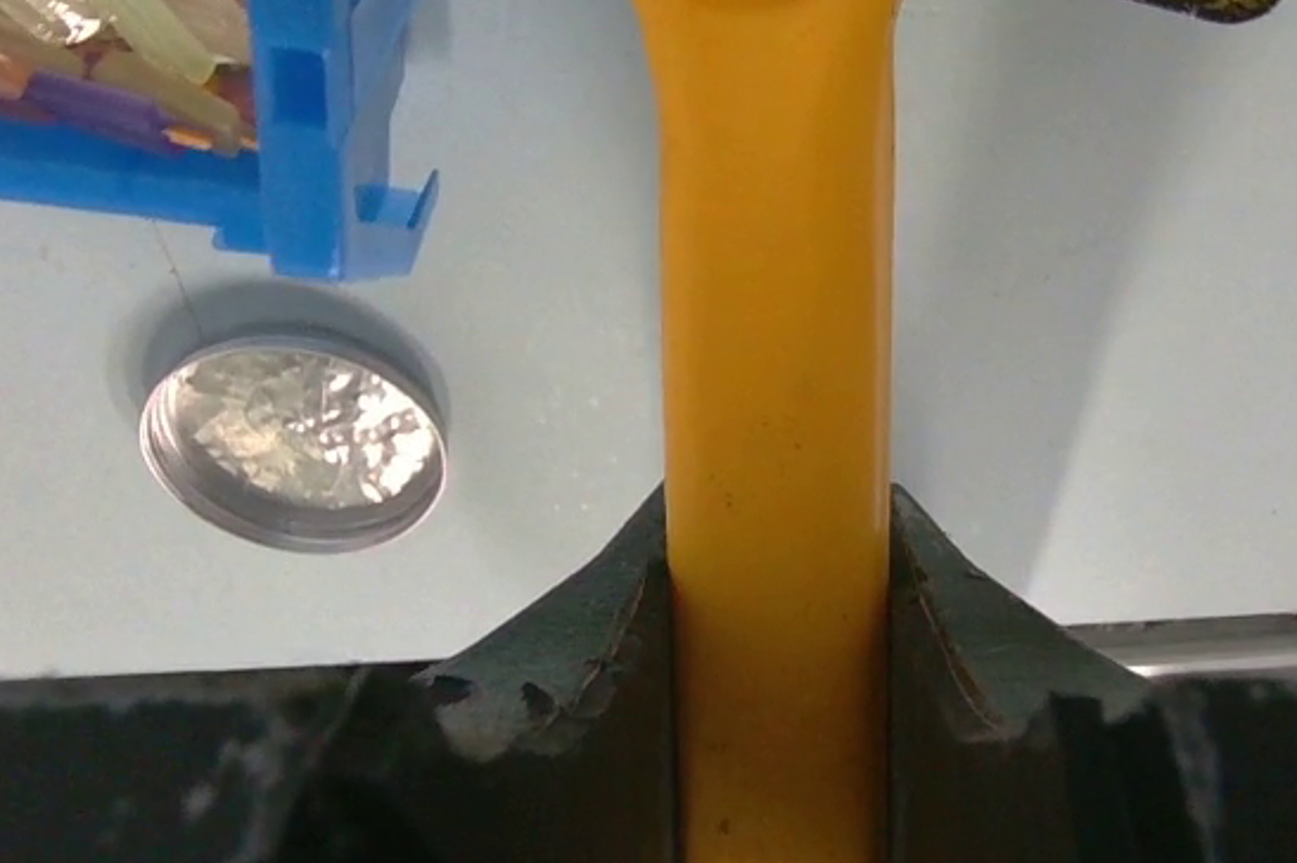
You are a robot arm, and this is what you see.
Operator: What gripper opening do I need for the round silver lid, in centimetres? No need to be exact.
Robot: around 9 cm
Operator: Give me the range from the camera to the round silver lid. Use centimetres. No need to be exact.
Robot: around 31 cm
